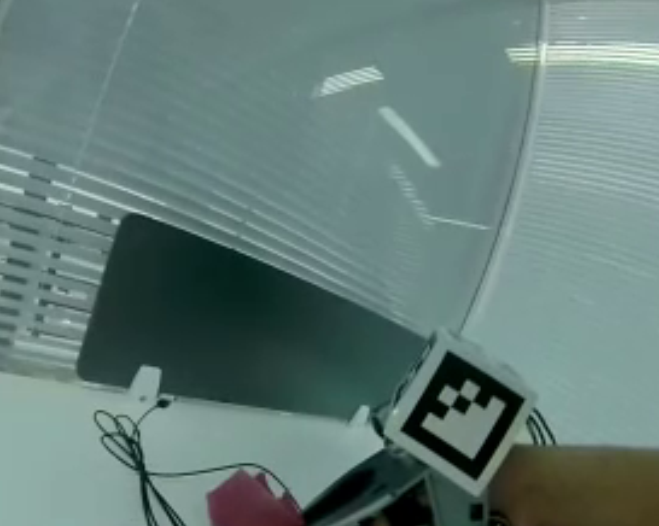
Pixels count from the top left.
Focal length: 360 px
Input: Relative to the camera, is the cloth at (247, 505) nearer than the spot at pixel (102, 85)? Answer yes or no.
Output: yes
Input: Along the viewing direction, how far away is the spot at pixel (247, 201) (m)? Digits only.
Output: 0.573
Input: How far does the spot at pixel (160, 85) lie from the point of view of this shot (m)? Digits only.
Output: 0.452
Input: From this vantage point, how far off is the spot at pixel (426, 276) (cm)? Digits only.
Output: 96.8
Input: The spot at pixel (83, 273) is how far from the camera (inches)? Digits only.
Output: 15.6
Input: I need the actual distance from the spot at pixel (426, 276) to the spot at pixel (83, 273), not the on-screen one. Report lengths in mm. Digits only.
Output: 786
